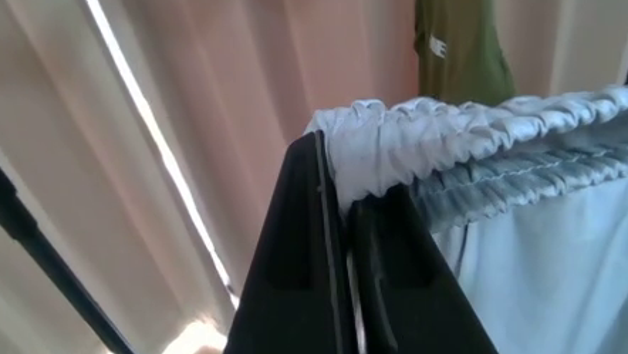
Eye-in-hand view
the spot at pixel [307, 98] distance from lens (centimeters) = 70.4
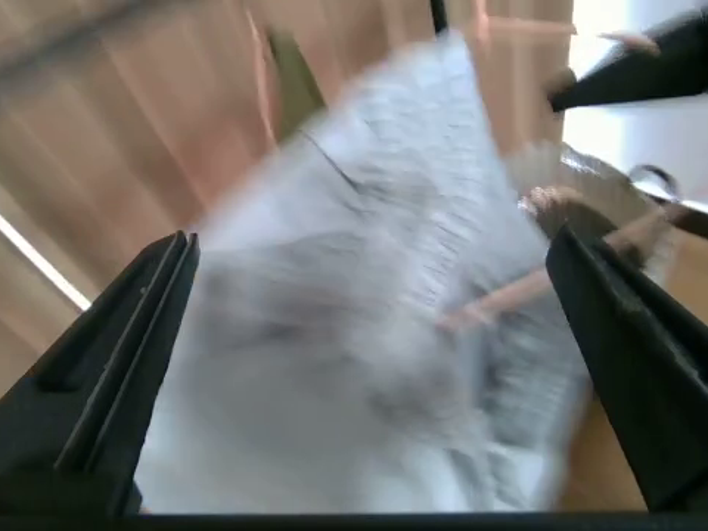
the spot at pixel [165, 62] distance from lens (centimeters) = 63.3
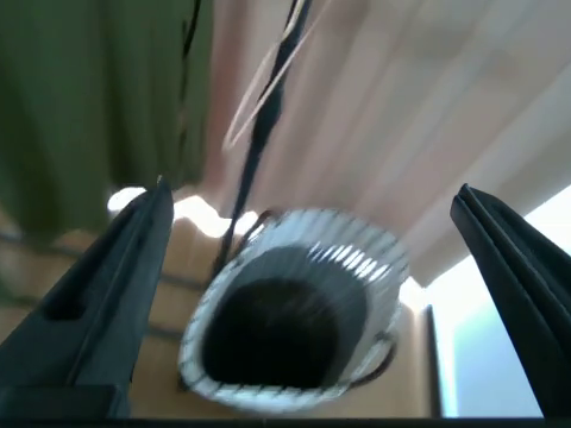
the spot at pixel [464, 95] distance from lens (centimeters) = 77.4
